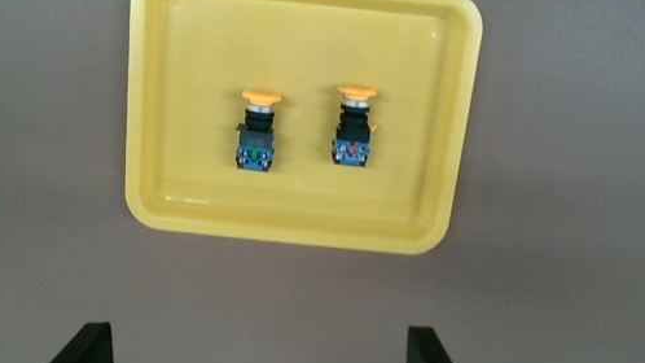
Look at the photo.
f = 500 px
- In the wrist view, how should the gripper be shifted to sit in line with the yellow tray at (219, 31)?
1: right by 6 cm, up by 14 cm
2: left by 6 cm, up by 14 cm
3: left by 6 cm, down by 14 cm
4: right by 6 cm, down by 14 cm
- 2
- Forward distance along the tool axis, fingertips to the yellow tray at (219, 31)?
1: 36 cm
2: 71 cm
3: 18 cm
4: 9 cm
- 1
